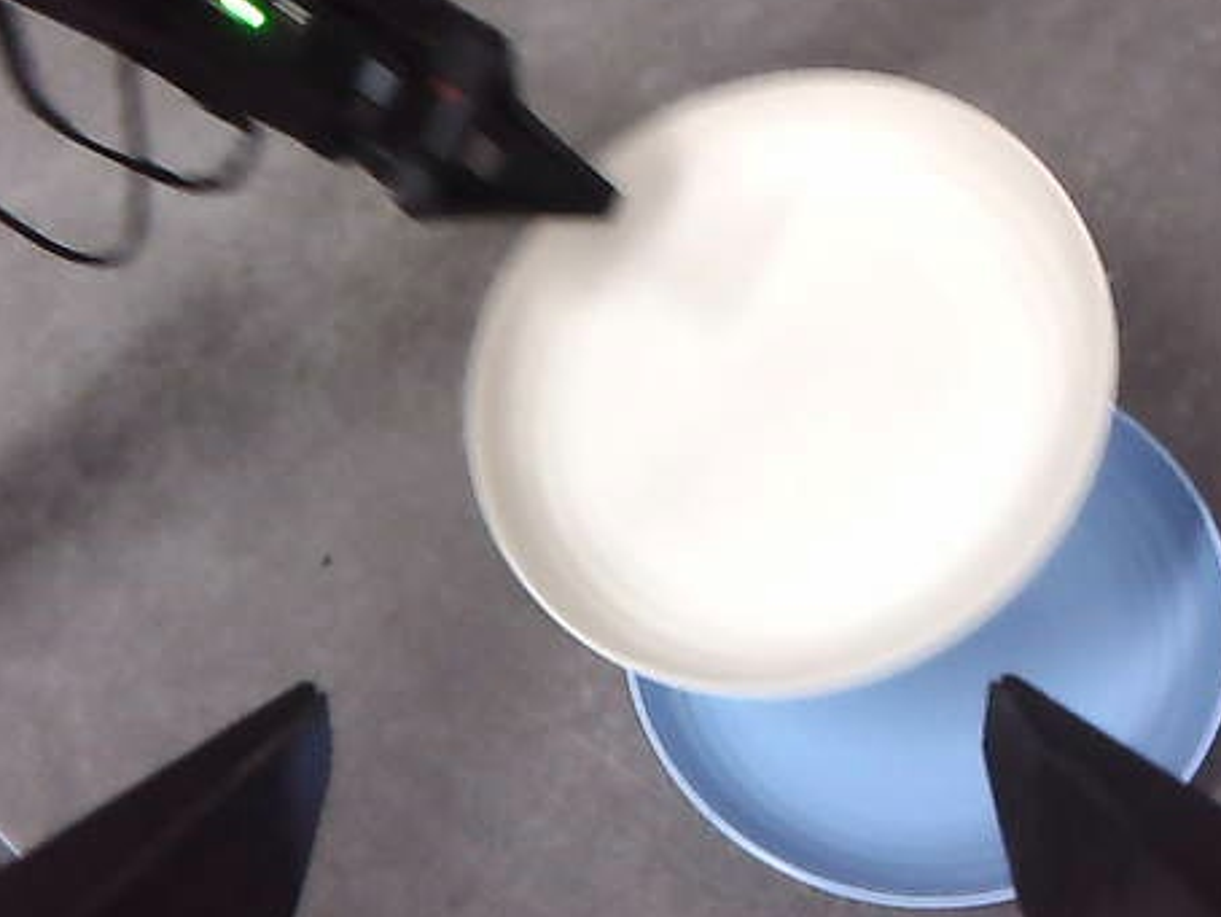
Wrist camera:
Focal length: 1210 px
Query: Between saying the blue plate at pixel x=853, y=789 is on the photo's right and saying it is on the photo's left, which is the mistake, the first or the second?
Result: the second
Query: Suppose a toy car drives from the blue plate at pixel x=853, y=789 straight to the photo's left side. Does it have to cross the middle of the photo?
Result: yes
